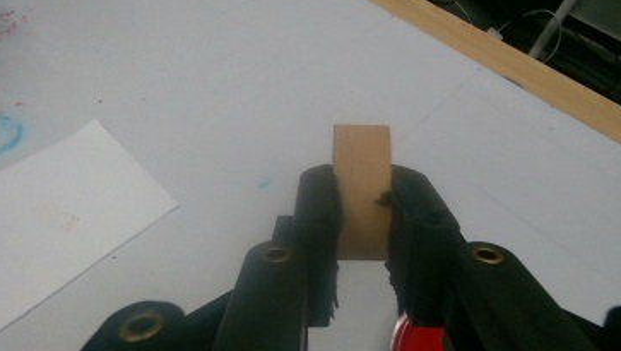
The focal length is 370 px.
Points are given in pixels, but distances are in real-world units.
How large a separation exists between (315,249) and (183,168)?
0.226m

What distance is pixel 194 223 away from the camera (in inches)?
10.04

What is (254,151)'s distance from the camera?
296 mm

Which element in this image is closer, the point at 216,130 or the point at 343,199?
the point at 343,199

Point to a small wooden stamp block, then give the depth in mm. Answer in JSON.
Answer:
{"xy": [361, 187], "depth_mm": 95}

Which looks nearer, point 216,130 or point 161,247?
point 161,247

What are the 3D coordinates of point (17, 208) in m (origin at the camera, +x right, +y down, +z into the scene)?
(-0.192, 0.022, 0.252)

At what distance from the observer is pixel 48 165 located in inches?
10.79

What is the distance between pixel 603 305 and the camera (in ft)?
0.792

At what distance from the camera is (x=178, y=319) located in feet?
0.200

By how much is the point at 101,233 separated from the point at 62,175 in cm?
6.0

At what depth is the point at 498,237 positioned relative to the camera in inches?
10.52

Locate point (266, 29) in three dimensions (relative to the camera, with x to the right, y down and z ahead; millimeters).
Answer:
(-46, -151, 394)

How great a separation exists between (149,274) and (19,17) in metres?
0.308

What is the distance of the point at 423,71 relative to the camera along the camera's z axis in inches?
14.84

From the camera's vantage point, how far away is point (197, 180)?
276 mm

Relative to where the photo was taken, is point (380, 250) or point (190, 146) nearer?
point (380, 250)

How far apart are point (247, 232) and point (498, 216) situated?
0.190 metres
